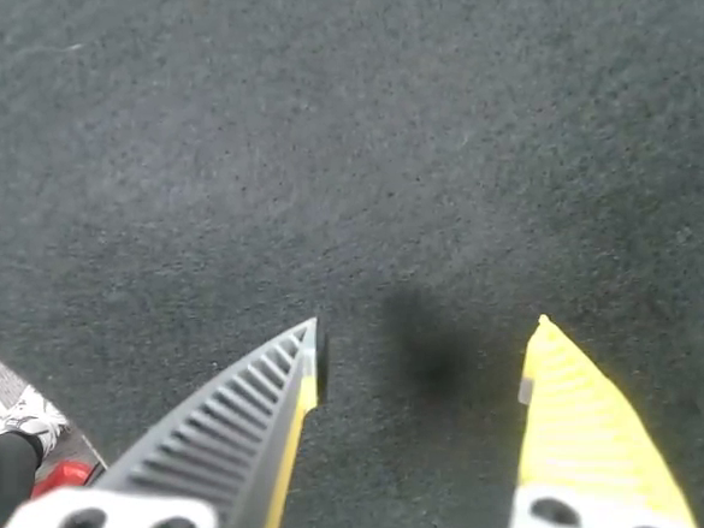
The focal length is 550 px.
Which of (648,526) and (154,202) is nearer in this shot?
(648,526)

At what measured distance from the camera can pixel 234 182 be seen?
0.512 feet

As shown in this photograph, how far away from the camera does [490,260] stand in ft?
0.522

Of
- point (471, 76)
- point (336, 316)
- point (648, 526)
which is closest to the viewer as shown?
point (648, 526)

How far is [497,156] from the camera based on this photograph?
150 millimetres

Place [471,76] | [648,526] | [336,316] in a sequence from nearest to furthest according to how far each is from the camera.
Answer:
[648,526], [471,76], [336,316]

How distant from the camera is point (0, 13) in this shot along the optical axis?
146mm

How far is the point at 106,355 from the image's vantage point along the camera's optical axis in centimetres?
17.6

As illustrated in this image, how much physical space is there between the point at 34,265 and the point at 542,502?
6.16 inches

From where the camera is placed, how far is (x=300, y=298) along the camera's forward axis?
6.54 inches

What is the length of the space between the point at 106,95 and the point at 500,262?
0.121 metres

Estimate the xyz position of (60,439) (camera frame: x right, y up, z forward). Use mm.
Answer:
(-480, -289, 913)

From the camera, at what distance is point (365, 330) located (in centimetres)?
16.8

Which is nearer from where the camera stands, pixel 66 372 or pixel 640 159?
pixel 640 159

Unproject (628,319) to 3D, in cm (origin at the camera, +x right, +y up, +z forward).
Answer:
(8.1, -1.6, 16.2)

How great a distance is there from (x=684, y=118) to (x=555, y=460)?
0.106 meters

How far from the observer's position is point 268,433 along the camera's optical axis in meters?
0.093

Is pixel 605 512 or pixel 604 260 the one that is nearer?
pixel 605 512

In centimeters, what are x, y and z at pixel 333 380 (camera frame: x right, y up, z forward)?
(-0.6, -3.7, 17.5)

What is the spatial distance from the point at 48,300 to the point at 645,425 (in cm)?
18.9

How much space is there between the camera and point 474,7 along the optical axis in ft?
0.455

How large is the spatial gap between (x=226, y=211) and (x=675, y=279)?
13.0 cm
